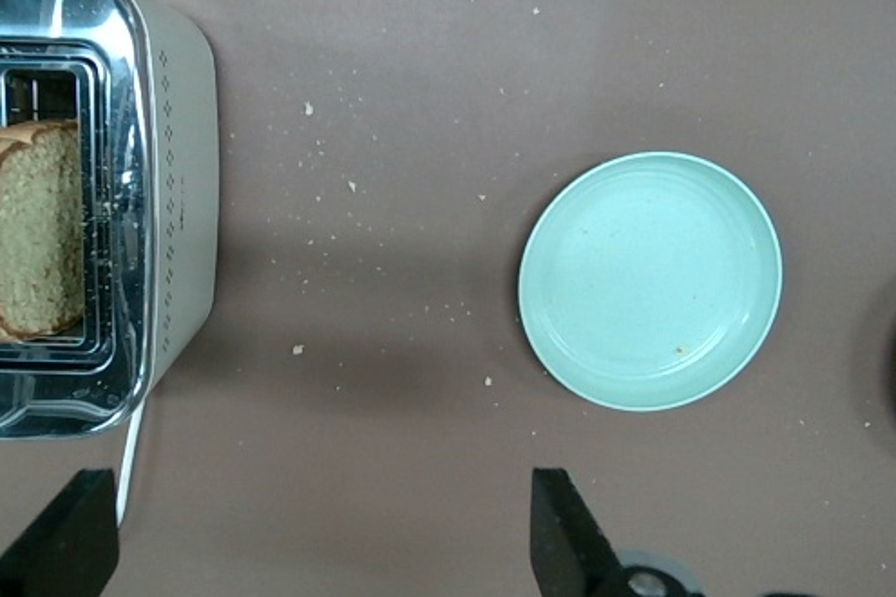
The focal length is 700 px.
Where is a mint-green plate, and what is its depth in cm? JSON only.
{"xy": [652, 268], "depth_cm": 53.9}
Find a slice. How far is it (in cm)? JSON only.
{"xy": [13, 214], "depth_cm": 32.0}
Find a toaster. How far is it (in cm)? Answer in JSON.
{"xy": [33, 37], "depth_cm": 33.3}
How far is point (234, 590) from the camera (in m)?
0.58
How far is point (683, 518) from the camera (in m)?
0.57
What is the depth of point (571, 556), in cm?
11.6
